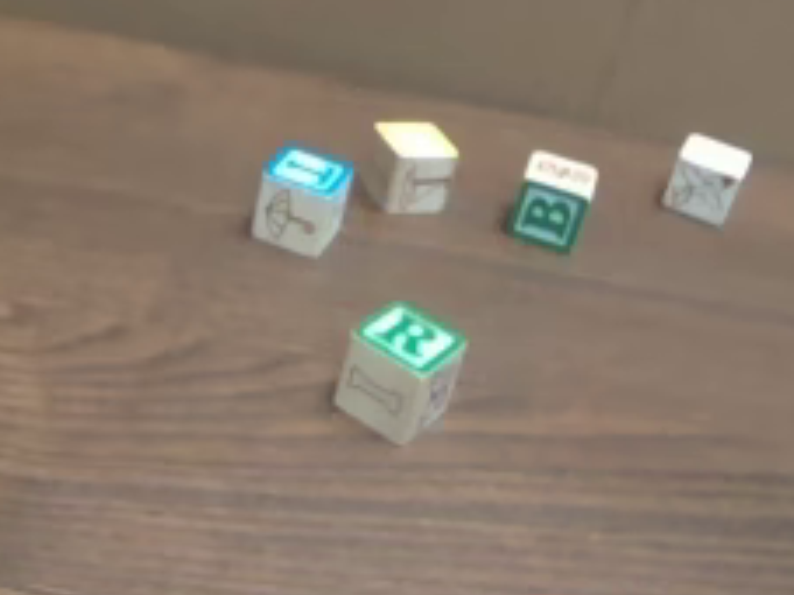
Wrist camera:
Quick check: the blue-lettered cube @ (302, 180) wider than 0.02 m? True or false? True
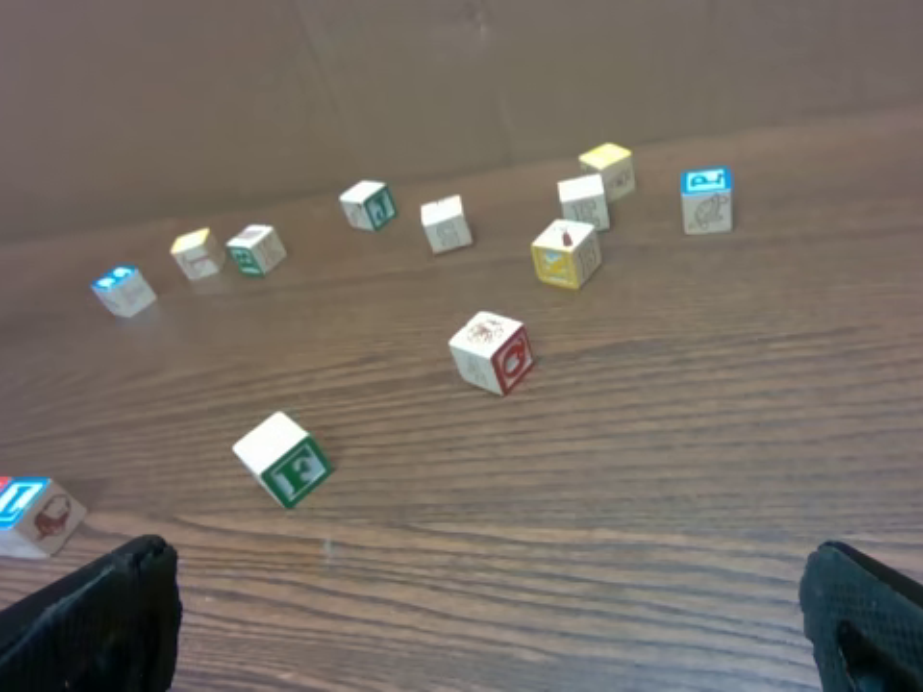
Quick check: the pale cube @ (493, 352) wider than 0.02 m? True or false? True
